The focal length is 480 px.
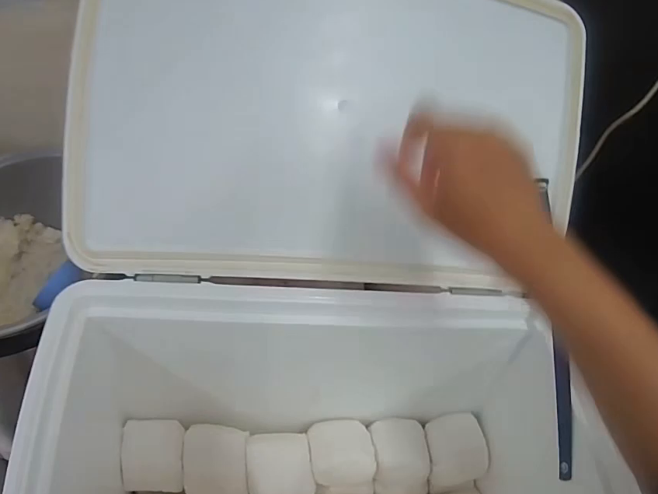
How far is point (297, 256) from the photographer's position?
16.43 inches

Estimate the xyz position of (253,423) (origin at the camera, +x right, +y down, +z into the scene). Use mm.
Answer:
(-82, 189, 489)

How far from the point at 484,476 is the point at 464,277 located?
254 millimetres

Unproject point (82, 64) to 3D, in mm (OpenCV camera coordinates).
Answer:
(-214, -168, 363)

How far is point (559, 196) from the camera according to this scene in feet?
1.50

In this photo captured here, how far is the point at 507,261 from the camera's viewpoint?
0.28 m

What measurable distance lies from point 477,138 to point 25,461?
364mm

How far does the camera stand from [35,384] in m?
0.30

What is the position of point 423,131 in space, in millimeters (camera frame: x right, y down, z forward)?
(61, -76, 303)

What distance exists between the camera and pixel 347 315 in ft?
1.47

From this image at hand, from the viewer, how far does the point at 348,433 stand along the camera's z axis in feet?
1.61

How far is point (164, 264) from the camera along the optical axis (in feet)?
1.34

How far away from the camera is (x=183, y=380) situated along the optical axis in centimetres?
45.2

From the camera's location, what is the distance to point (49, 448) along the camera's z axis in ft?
0.92
